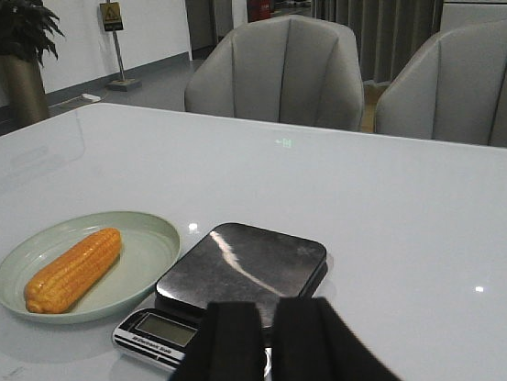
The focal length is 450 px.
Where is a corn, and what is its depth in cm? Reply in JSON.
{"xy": [64, 280], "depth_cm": 44.6}
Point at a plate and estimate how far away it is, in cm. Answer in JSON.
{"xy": [150, 248], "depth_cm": 54.8}
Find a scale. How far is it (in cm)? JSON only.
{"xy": [242, 262], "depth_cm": 46.2}
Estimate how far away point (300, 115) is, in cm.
123.4
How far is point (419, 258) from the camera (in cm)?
52.0
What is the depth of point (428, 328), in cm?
42.5
